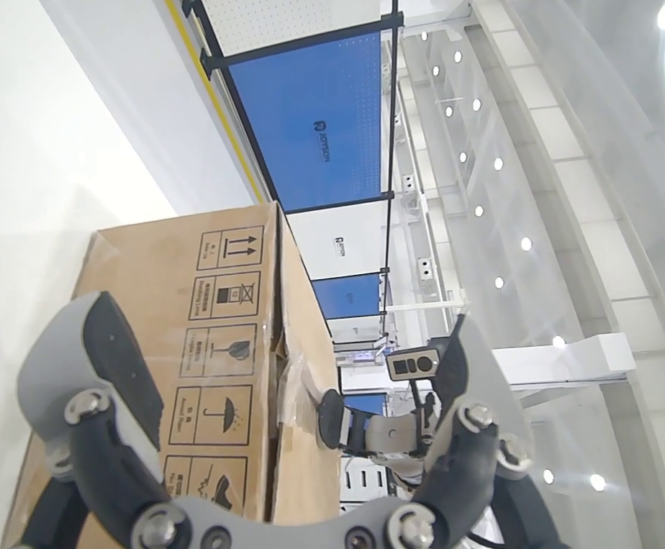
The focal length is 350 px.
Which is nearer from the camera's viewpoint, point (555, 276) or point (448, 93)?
point (555, 276)

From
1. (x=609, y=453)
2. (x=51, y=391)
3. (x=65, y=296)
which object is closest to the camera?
(x=51, y=391)

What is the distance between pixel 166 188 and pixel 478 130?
691.8 cm

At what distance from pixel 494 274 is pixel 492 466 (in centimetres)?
754.8

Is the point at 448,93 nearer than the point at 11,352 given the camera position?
No

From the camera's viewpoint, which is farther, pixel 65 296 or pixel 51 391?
pixel 65 296

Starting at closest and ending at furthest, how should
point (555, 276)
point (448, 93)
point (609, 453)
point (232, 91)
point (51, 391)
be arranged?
point (51, 391)
point (232, 91)
point (609, 453)
point (555, 276)
point (448, 93)

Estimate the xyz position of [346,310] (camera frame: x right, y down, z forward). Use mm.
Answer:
(206, 526, 5056)

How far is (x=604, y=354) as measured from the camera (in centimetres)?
514.2

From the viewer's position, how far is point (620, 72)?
15.847 feet

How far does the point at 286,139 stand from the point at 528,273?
538.1 centimetres

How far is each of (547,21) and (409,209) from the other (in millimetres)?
3521

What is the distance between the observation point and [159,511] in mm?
54

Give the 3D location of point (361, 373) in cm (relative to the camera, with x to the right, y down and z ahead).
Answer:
(51.4, 171.7, 598.3)

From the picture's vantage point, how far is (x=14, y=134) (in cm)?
20.7

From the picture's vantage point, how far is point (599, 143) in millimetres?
5437

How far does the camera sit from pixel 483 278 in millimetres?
6959

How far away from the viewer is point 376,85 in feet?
7.569

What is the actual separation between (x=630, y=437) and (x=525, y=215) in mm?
3836

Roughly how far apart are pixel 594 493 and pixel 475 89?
7304 mm

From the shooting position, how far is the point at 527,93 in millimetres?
6034

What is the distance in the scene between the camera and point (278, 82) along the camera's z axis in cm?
220.9

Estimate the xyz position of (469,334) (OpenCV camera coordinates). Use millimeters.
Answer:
(42, 19, 110)
